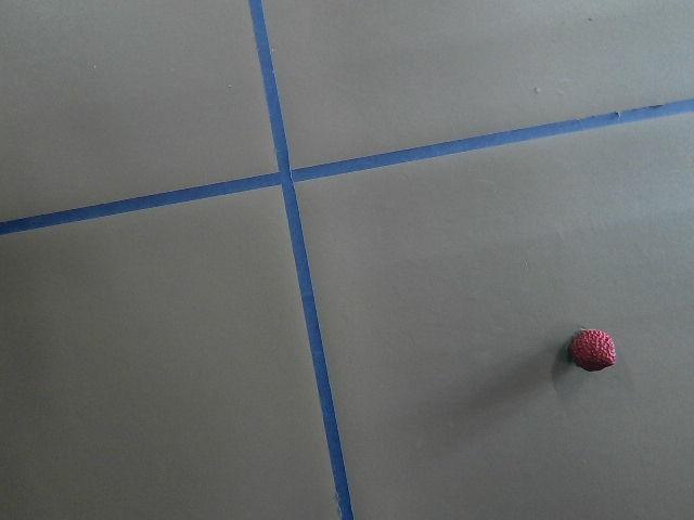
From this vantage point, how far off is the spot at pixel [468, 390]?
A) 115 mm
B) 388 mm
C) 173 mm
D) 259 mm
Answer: B
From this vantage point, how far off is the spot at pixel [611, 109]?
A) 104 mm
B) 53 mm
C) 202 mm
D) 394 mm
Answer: D
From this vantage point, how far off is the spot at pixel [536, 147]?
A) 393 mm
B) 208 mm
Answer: A
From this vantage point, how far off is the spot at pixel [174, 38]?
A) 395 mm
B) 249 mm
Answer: A
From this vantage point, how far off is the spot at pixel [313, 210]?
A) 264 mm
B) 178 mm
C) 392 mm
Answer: C
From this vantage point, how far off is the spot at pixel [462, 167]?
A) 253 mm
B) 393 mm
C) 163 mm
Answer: B
